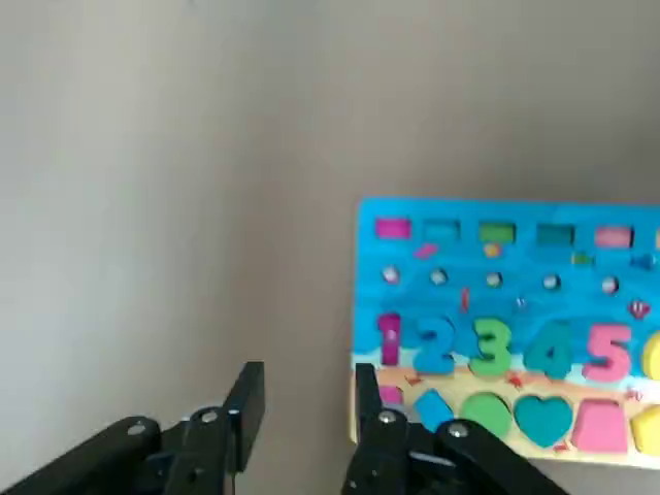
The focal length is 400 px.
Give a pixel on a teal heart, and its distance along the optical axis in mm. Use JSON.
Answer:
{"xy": [543, 421], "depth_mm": 275}

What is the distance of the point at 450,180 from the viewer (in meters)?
0.278

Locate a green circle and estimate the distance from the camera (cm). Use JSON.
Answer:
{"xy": [487, 415], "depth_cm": 27.9}

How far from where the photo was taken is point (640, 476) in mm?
280

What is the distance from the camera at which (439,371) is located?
27.8 cm

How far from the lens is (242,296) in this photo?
0.296 metres

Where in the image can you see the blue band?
[413,269]

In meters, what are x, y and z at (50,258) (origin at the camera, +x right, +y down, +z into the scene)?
(-0.218, 0.004, 0.307)

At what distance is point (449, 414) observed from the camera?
0.281 metres

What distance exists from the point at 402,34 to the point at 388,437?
26.6cm

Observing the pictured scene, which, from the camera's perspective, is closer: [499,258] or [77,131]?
[499,258]

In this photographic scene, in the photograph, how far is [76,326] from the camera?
309mm

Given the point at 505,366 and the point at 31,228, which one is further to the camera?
the point at 31,228

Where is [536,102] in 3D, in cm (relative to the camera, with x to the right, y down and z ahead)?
(13.9, -10.2, 27.0)

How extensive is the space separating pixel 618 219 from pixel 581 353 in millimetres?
95

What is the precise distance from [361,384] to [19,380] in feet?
1.061

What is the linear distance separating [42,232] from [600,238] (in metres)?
0.407

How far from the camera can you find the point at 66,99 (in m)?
0.298

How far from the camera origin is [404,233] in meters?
0.280
